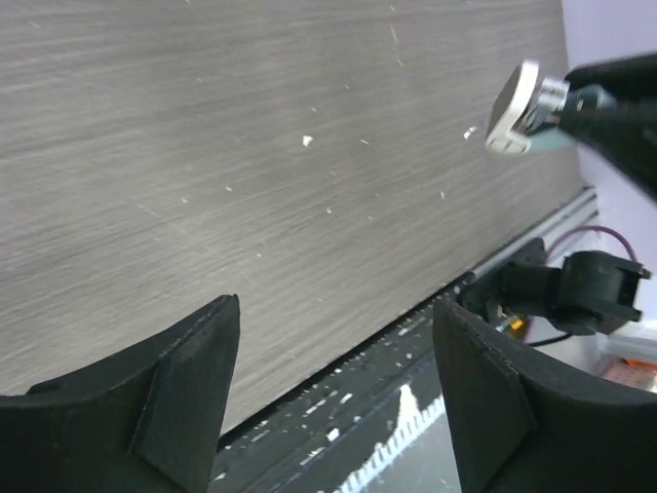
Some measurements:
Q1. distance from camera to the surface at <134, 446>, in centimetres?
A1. 7 cm.

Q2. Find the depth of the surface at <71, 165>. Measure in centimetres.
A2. 27 cm.

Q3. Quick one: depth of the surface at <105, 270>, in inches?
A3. 11 in.

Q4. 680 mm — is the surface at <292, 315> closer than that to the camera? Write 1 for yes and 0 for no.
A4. 1

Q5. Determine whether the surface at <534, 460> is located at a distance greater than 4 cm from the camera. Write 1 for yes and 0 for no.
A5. 1

